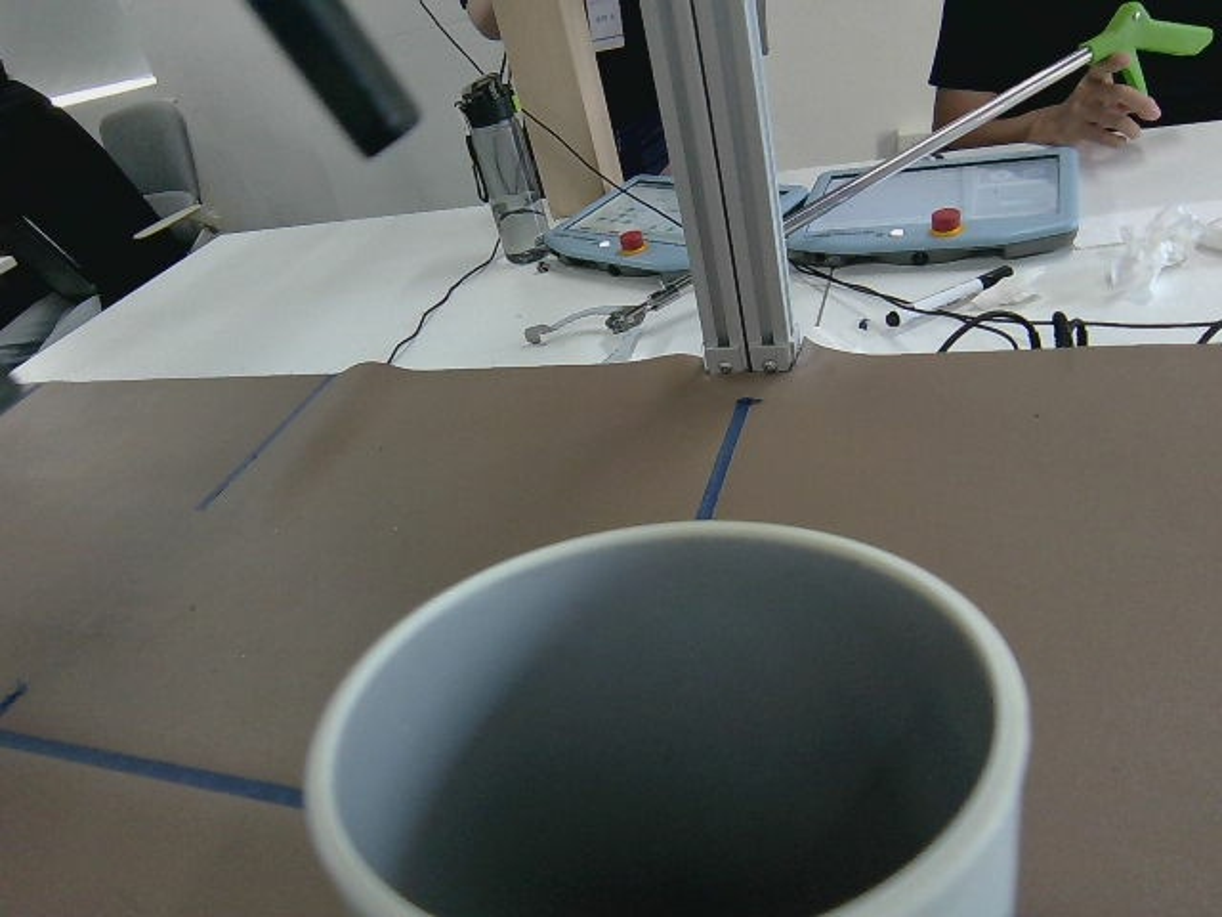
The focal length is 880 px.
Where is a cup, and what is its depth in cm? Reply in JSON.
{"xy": [673, 717], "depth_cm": 12.7}
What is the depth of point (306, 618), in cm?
54.1
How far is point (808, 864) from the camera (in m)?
0.13
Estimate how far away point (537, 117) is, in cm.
123.0
